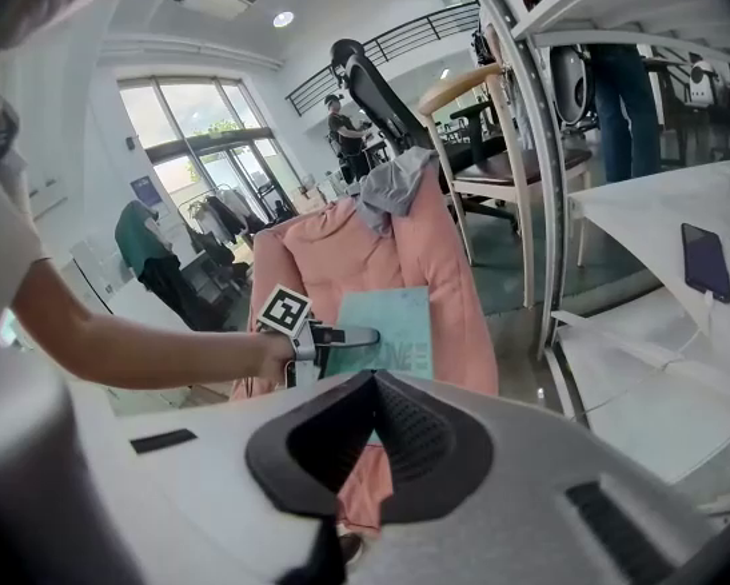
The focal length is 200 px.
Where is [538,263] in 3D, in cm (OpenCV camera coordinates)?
(70.1, -10.2, 65.4)

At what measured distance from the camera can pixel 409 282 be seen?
0.471 meters

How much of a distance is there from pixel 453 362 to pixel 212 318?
296.5cm

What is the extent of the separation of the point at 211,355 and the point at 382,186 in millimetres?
461

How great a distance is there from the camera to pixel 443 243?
0.348 meters

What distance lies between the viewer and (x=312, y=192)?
14.645ft

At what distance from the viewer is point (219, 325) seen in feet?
7.863

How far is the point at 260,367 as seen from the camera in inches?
11.01

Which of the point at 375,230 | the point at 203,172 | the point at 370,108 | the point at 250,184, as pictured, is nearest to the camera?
the point at 375,230

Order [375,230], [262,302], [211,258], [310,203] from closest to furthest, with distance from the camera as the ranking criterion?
[375,230] → [262,302] → [211,258] → [310,203]

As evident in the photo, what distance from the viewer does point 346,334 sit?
32.6 centimetres

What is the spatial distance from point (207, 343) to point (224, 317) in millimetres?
2814

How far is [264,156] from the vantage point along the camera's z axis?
13.297 feet

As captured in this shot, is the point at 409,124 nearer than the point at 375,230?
No

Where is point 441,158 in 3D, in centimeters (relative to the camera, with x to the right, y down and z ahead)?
(27.4, -48.1, 60.6)

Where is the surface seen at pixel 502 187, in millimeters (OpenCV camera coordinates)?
(364, -272, 425)

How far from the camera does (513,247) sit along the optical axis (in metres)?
0.804

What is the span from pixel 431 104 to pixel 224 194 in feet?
11.597

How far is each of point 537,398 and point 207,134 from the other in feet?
18.372

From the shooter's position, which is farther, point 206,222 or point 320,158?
point 320,158

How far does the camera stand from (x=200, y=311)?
220.5 cm

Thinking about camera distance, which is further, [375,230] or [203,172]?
[203,172]

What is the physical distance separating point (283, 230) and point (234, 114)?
216.84 inches
